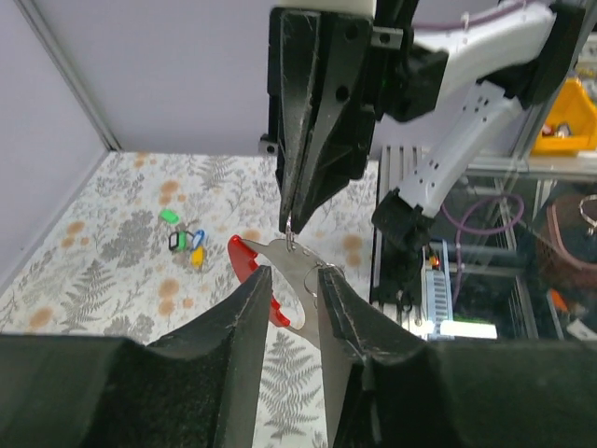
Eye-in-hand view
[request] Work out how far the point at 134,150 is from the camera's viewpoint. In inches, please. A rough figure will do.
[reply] 40 in
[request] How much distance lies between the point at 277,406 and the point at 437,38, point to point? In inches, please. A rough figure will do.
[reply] 20 in
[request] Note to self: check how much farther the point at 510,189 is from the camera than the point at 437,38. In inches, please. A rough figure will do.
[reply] 16 in
